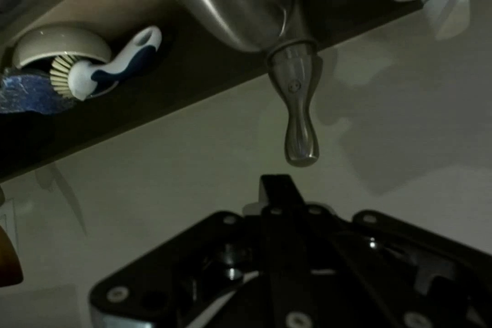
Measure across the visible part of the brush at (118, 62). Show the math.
Physical size ~ 14.3 cm
Edge pixels: (51, 84), (157, 50)
Apparent size = sqrt((157 - 51)**2 + (84 - 50)**2) = 111 px
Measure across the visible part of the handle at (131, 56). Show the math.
Physical size ~ 10.1 cm
Edge pixels: (98, 81), (161, 35)
Apparent size = sqrt((161 - 98)**2 + (81 - 35)**2) = 78 px
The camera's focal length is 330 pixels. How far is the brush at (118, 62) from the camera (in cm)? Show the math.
Distance = focal length * physical size / apparent size = 330 * 14.3 / 111 = 42.5 cm
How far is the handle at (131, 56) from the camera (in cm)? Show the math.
Distance = focal length * physical size / apparent size = 330 * 10.1 / 78 = 42.7 cm
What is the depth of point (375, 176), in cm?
36.1
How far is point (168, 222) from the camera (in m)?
0.474
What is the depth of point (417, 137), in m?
0.346
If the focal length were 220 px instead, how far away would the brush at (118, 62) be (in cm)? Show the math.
Distance = focal length * physical size / apparent size = 220 * 14.3 / 111 = 28.3 cm
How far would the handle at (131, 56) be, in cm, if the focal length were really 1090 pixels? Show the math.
Distance = focal length * physical size / apparent size = 1090 * 10.1 / 78 = 141.1 cm
